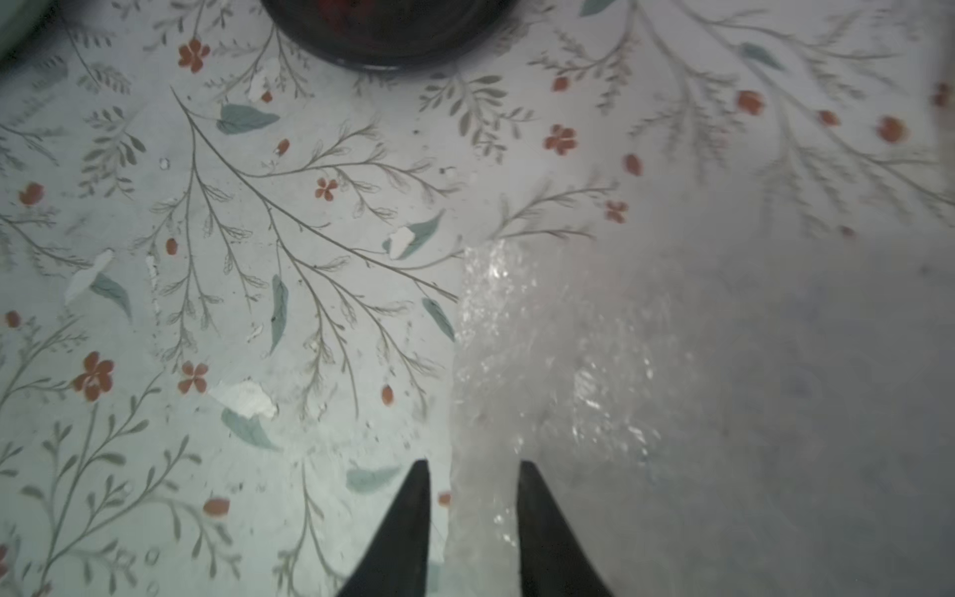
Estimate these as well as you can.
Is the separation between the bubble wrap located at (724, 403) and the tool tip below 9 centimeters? no
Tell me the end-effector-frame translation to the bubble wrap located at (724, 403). right 11.6 centimeters, down 2.4 centimeters, forward 5.6 centimeters
